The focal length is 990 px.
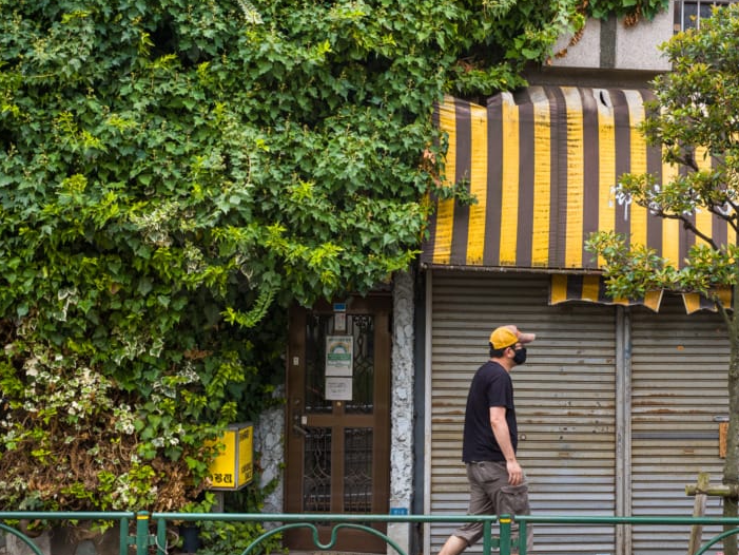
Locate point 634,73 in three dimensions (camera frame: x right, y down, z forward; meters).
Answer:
(2.63, -2.03, 9.63)

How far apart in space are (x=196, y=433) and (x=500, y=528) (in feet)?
11.5

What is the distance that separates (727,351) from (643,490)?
156 centimetres

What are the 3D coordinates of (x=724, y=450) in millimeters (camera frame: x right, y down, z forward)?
(3397, 1651, 9156)

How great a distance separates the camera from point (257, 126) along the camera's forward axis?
8.81 metres

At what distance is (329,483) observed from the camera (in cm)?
984

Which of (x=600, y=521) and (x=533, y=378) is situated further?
(x=533, y=378)

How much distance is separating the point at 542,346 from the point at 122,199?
13.1 feet

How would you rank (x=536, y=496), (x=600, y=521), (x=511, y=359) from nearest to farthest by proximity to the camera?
(x=600, y=521) → (x=511, y=359) → (x=536, y=496)

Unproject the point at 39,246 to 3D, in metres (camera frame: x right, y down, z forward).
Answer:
(-2.77, -0.26, 8.60)

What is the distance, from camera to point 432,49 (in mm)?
9108

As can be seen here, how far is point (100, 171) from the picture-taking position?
851cm

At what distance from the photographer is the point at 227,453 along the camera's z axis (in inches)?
356

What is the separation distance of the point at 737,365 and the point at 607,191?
2662 mm

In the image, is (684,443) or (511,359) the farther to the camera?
(684,443)

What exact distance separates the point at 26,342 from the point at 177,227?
1.70m

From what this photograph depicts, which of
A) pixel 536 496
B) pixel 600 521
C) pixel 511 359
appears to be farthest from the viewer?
pixel 536 496

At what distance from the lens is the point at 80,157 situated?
8506 mm

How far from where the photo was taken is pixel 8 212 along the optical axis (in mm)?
8505

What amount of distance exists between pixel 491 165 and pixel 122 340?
3.62 metres

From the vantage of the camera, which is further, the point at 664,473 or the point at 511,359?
the point at 664,473

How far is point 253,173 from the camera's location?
8.37 m

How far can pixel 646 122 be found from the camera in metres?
6.92
